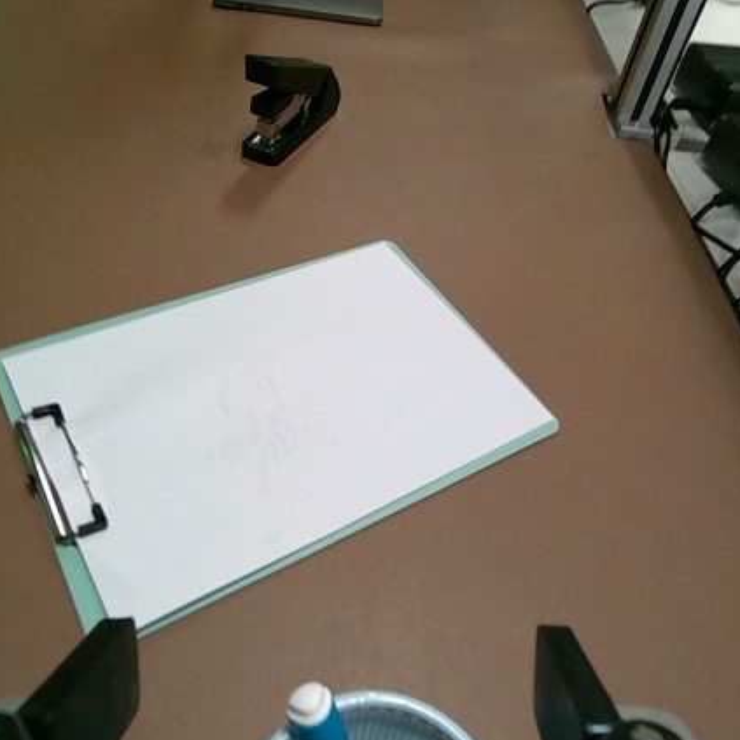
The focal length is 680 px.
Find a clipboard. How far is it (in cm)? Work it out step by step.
Position in the image: (221, 432)
Opposite edges: (40, 504), (486, 344)
Size in pixels = sqrt((486 - 40)^2 + (504 - 344)^2) = 474 px
True size: about 30.7 cm
Depth = focal length * true size / size in pixels = 680 * 30.7 / 474 = 44.0 cm
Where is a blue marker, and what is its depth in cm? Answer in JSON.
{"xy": [315, 721], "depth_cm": 16.7}
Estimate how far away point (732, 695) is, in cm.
35.2
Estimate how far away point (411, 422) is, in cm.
44.1
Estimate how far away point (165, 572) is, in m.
0.353
